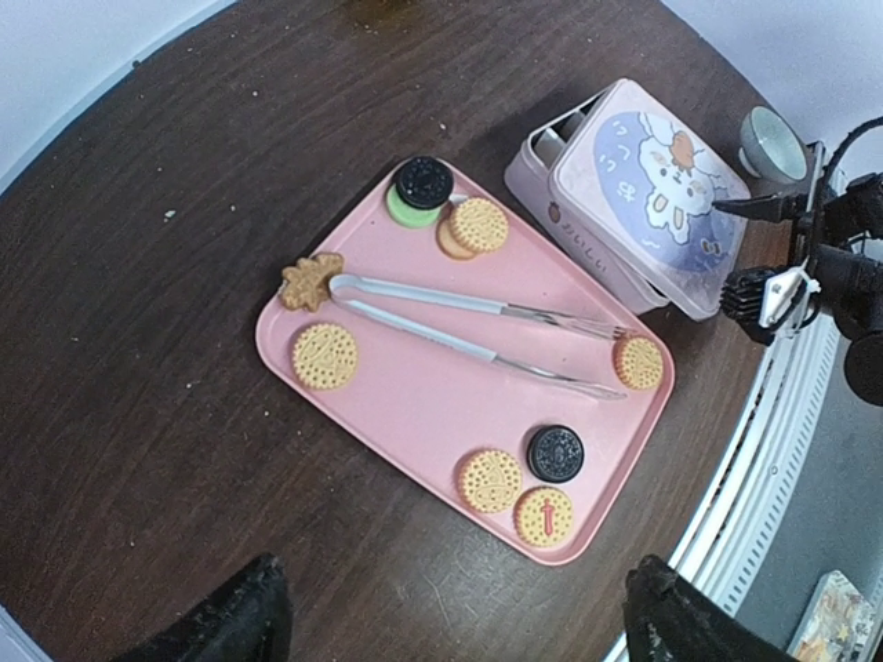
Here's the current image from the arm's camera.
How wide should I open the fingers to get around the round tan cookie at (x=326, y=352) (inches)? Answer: 1.8 in
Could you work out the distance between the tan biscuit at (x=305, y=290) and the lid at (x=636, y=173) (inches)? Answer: 11.1 in
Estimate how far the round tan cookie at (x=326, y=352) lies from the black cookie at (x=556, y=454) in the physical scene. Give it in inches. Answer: 7.4 in
